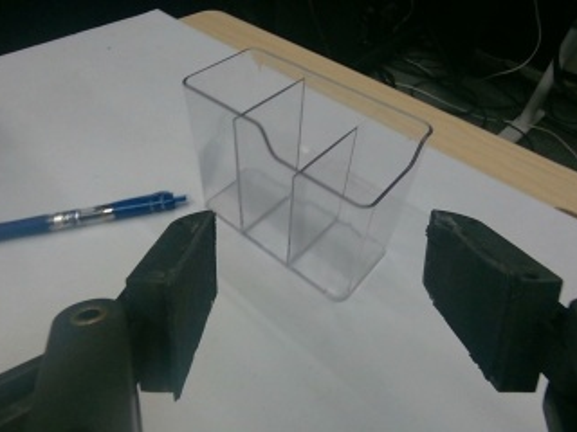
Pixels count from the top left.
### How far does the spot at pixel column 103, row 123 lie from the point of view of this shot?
The camera is 354 mm from the spot at pixel column 103, row 123.

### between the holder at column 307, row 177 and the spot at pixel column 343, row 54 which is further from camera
The spot at pixel column 343, row 54, it's more distant.

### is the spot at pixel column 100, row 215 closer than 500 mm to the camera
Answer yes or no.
Yes.

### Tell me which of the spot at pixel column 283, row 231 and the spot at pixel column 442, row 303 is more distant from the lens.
The spot at pixel column 283, row 231 is the farther one.

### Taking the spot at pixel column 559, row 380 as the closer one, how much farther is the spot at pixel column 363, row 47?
By about 1552 mm.

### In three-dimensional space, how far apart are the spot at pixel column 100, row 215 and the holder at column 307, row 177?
Straight line: 163 mm.

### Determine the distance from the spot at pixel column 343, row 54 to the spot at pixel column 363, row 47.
Roughly 138 mm in a straight line.

